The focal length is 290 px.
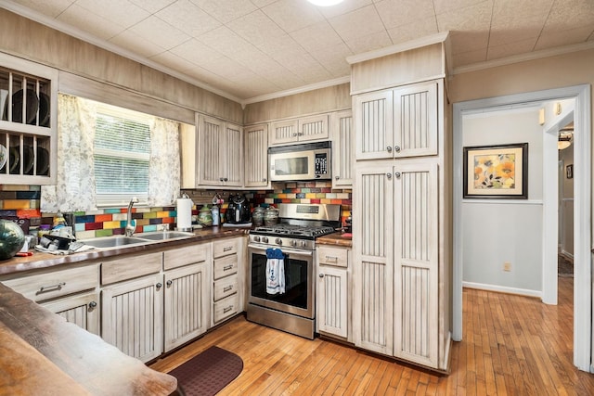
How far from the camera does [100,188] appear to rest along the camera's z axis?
96.3 inches

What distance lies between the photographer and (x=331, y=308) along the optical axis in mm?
2553

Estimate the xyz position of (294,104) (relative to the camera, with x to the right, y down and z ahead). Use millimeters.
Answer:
(-25, -1016, 3162)

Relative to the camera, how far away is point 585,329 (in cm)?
217

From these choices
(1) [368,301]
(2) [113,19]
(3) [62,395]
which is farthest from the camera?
(1) [368,301]

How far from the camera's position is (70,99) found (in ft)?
7.21

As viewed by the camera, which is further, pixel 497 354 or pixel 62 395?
pixel 497 354

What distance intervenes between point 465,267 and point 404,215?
2508mm

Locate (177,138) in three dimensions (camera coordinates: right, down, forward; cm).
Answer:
(-123, -61, 300)

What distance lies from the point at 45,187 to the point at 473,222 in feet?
15.2

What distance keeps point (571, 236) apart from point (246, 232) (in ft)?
22.5

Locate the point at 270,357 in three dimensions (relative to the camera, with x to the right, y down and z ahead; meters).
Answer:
(-0.21, 1.27, 2.33)

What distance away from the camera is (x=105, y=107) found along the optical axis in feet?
8.04

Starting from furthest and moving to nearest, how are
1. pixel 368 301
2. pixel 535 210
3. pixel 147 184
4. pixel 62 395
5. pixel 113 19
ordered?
pixel 535 210 > pixel 147 184 > pixel 368 301 > pixel 113 19 > pixel 62 395

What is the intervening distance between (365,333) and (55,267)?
2180 millimetres

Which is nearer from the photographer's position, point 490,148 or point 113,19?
point 113,19

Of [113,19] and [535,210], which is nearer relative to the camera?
[113,19]

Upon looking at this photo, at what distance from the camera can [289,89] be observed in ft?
10.3

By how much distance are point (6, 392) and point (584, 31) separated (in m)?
3.24

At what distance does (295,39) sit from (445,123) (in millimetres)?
1276

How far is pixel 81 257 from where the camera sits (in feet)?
5.70

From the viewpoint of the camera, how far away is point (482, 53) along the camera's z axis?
2.32 m

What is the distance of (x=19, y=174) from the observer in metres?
1.81
